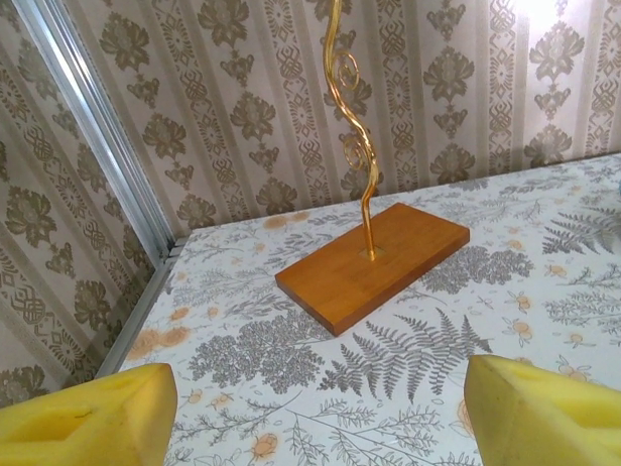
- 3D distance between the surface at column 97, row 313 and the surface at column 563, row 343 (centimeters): 54.1
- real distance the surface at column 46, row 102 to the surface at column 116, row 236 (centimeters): 20.2
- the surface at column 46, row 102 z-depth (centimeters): 50.0
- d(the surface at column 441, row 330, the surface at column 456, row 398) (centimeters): 7.4
